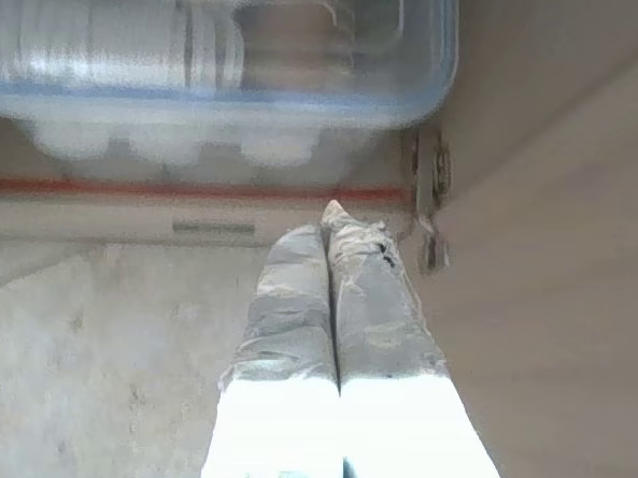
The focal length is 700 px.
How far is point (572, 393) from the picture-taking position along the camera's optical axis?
0.361 metres

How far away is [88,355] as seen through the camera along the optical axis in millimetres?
654

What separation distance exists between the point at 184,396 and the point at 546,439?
0.376m

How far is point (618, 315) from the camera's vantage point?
319 mm

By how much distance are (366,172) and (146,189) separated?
0.639ft

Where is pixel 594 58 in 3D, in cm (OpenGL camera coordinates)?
(12.6, 8.3, -33.2)

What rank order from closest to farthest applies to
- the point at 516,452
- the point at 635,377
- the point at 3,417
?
the point at 635,377
the point at 516,452
the point at 3,417

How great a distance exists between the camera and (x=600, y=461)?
33.9cm

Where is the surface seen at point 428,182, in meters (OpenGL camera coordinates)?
(0.084, 0.044, -0.550)

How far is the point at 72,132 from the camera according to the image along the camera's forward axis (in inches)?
19.90

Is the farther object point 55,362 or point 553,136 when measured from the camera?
point 55,362

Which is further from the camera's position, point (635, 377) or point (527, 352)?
point (527, 352)

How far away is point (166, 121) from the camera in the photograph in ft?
1.349

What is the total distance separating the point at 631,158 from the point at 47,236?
55.1cm

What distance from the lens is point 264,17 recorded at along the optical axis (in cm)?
47.1

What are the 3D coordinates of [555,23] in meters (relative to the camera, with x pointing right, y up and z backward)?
(0.120, 0.110, -0.368)

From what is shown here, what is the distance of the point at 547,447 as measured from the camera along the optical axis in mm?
390

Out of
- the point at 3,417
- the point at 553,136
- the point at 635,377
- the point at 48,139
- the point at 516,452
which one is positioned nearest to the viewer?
the point at 635,377

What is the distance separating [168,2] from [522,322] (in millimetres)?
292

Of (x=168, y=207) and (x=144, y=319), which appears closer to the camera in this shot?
(x=168, y=207)

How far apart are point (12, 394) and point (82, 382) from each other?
0.067 metres

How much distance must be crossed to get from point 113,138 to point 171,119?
0.132 metres

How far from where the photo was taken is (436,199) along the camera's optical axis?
53.9 cm
